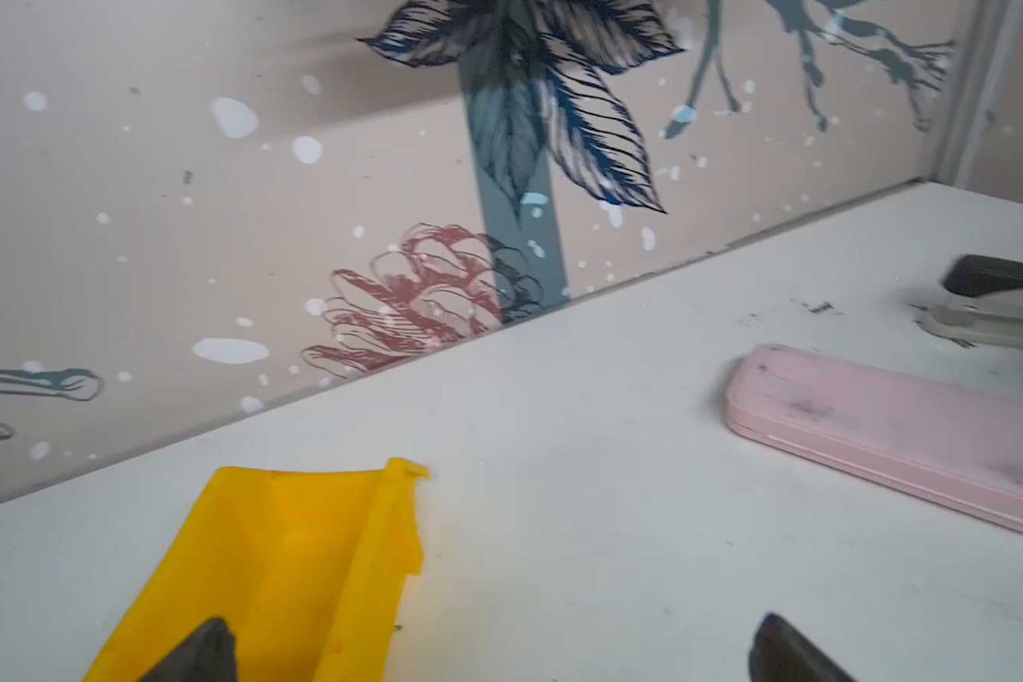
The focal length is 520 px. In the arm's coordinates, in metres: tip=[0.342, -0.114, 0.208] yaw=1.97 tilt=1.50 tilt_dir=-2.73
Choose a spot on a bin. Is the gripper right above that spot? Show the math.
Bin: at (296, 571)
Going straight down, the gripper lands: below the picture
Error right in the picture ≈ -0.157 m
Error up in the picture ≈ 0.173 m
Picture right, in the arm's axes = (cos(yaw), sin(yaw)) = (cos(1.97), sin(1.97)) = (-0.389, 0.921)
Picture up, in the arm's axes = (-sin(yaw), cos(yaw)) = (-0.921, -0.389)
Move = error right * picture right + error up * picture up = -0.157 * (-0.389, 0.921) + 0.173 * (-0.921, -0.389) = (-0.098, -0.212) m
Goal = tip + move = (0.342, -0.114) + (-0.098, -0.212) = (0.244, -0.326) m
Distance to move = sqrt((-0.098)^2 + (-0.212)^2) = 0.234 m
Lined up (within 0.02 m)? 0.234 >= 0.02, so no
